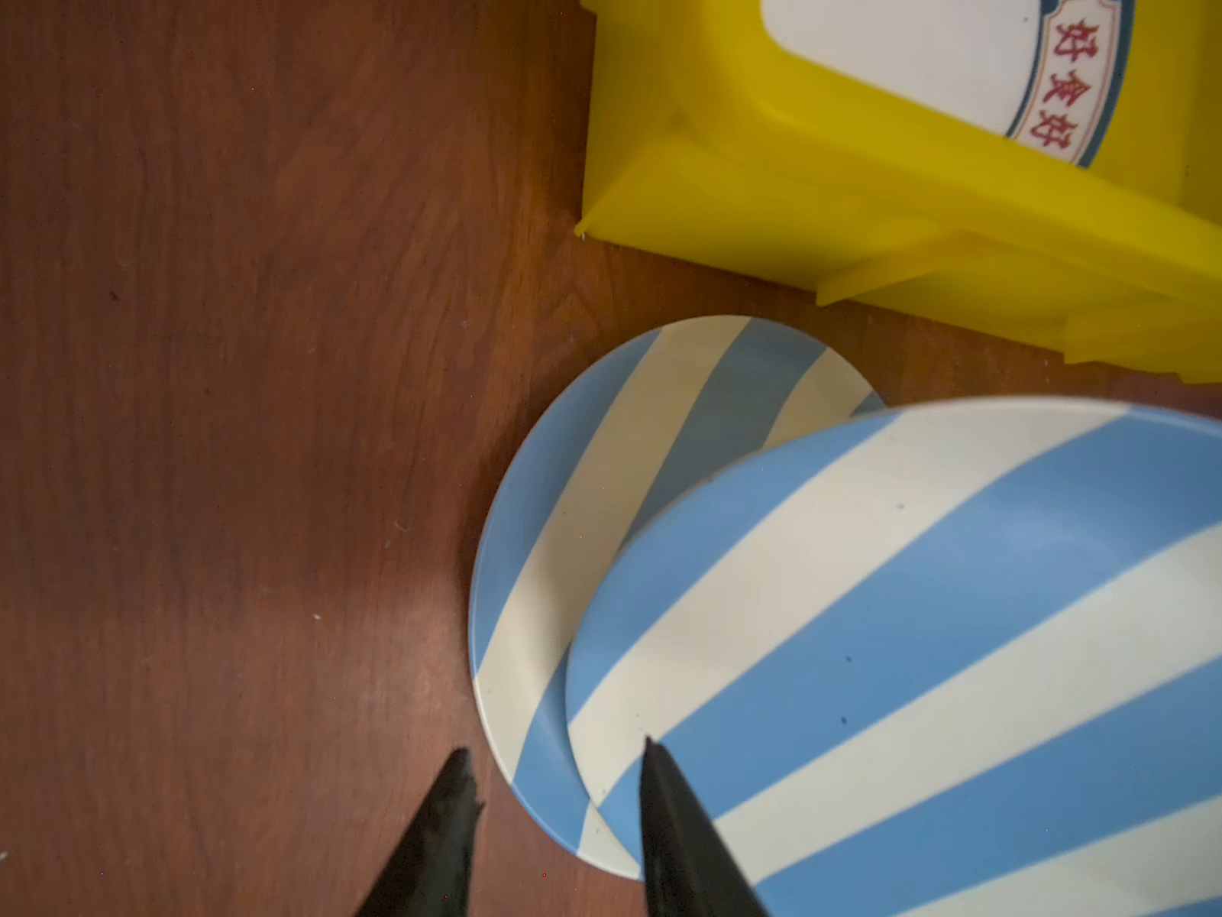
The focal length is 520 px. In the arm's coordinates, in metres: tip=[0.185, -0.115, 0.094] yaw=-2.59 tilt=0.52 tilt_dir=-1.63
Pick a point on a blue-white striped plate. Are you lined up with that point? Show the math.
Blue-white striped plate: pixel (952, 641)
Going straight down, the gripper lands at: (479, 629)
Offset right in the picture ≈ 0.110 m
Offset up in the picture ≈ 0.009 m, after correcting for the viewing angle (in raw pixels, the point is below the landing spot)
Picture right, in the arm's axes = (cos(yaw), sin(yaw)) = (cos(-2.59), sin(-2.59)) = (-0.852, -0.524)
Picture up, in the arm's axes = (-sin(yaw), cos(yaw)) = (0.524, -0.852)
Move = offset right * picture right + offset up * picture up = 0.110 * (-0.852, -0.524) + 0.009 * (0.524, -0.852) = (-0.089, -0.065) m
Target = tip + move = (0.185, -0.115) + (-0.089, -0.065) = (0.096, -0.180) m
Length of the move = sqrt((-0.089)^2 + (-0.065)^2) = 0.110 m
Lined up (within 0.02 m)? 0.110 >= 0.02, so no
